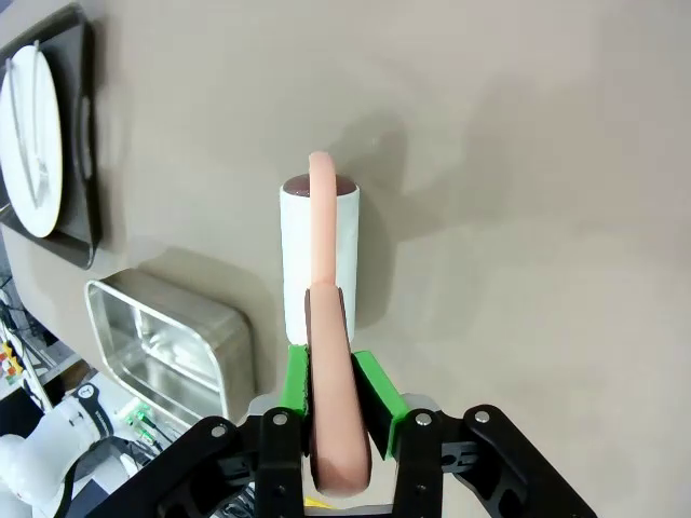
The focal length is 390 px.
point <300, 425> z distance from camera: 3.9 inches.
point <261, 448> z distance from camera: 3.5 inches.
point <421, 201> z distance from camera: 8.8 inches.
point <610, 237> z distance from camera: 7.2 inches.
